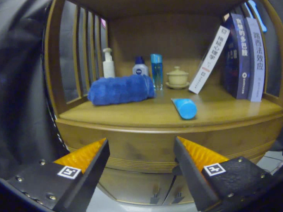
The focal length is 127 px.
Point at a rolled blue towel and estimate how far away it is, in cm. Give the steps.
Location: (120, 89)
Endpoints: (87, 93), (153, 87)
Size in the image = √((153 - 87)² + (93 - 87)²) = 66 px
Real size ≈ 16.5 cm
Distance from the camera = focal length × real size / size in the image = 127 × 16.5 / 66 = 31.8 cm
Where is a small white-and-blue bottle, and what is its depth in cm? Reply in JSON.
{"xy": [140, 66], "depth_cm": 46.8}
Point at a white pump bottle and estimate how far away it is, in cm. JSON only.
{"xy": [107, 63], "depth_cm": 44.9}
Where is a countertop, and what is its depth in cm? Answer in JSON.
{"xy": [232, 108], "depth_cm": 21.3}
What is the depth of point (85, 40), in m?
0.340
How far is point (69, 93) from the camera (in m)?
0.584
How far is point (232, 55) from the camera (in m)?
0.284
